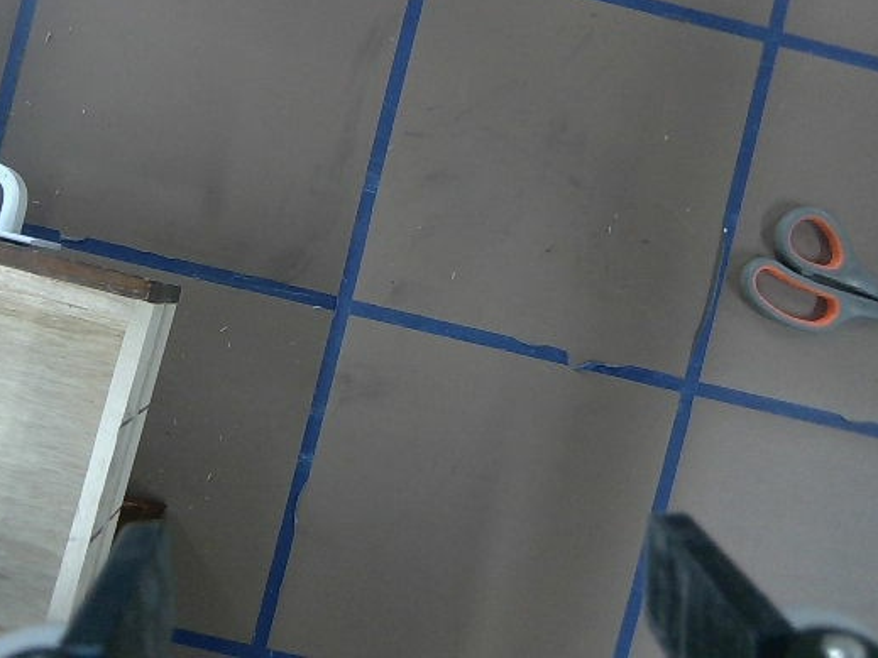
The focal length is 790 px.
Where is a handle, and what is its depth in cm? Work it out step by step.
Location: (834, 307)
Edges: (797, 329), (816, 282)
Apparent span = √((816 − 797)² + (329 − 282)²) = 51 px
True span ≈ 3.3 cm
Depth = focal length × true span ÷ apparent span = 790 × 3.3 ÷ 51 = 51.1 cm
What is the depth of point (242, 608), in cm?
52.0
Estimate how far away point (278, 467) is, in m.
0.518
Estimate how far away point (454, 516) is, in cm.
52.2
